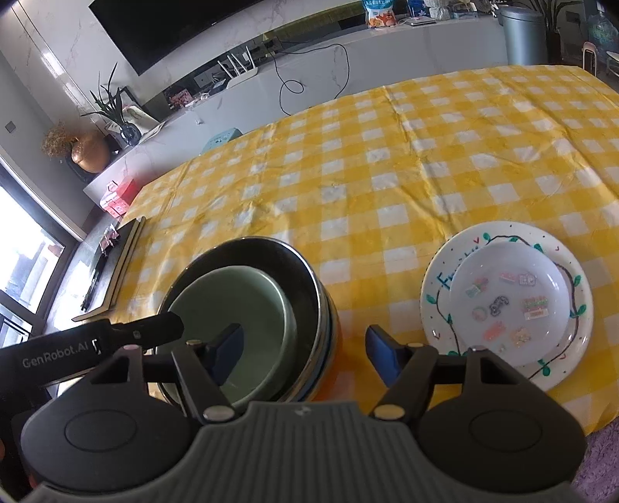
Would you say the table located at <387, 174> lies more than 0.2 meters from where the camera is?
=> Yes.
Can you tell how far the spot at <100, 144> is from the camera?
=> Approximately 1.68 meters.
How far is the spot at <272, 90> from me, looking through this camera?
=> Approximately 1.36 meters.
